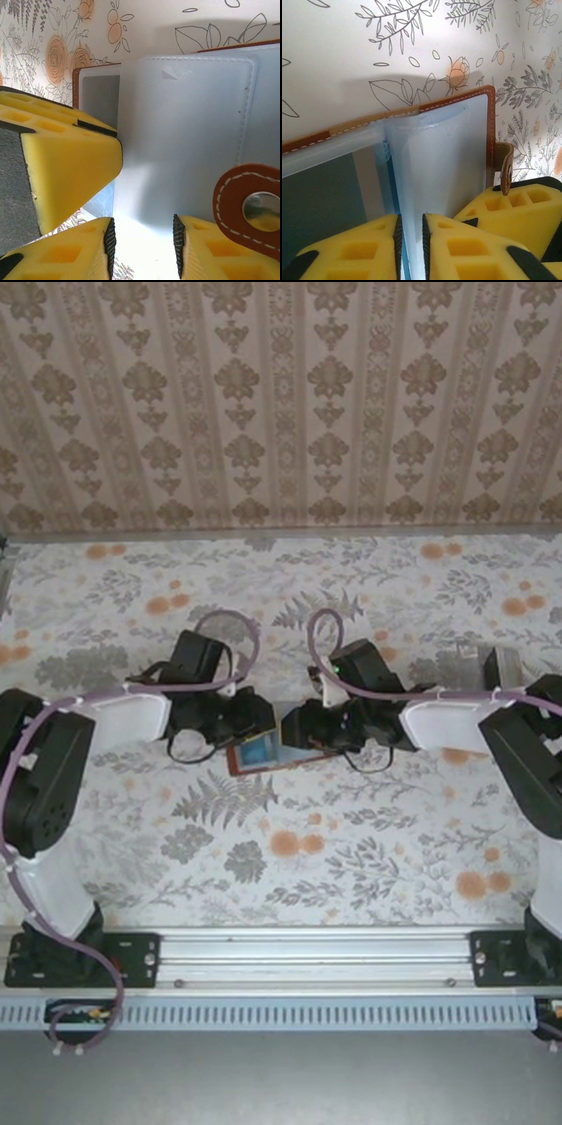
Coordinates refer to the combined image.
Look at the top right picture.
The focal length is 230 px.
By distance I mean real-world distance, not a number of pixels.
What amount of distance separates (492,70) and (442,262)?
134 mm

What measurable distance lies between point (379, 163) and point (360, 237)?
41 millimetres

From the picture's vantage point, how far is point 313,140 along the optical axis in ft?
0.272

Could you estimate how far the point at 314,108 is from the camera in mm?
82

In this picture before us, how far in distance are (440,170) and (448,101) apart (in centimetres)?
3.8

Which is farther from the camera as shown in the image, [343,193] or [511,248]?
[343,193]

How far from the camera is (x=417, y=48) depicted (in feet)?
0.359

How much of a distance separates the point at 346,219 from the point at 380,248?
0.134 feet

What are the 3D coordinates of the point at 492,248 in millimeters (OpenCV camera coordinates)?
(20, 30, 64)

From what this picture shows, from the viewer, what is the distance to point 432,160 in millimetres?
117

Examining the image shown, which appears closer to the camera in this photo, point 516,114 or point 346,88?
point 346,88

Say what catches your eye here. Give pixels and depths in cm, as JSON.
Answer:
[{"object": "pale inner sleeve", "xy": [447, 152], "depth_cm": 12.4}, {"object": "grey-blue credit card", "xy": [295, 210], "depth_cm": 8.3}]

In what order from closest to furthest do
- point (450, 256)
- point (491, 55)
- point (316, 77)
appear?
point (450, 256), point (316, 77), point (491, 55)

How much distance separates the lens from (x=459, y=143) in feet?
0.429

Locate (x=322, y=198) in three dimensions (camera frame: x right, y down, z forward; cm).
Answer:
(-4.0, 2.4, 8.9)

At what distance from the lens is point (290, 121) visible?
0.077 meters

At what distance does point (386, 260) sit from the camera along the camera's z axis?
5.8cm

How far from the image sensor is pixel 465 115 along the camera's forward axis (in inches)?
5.16
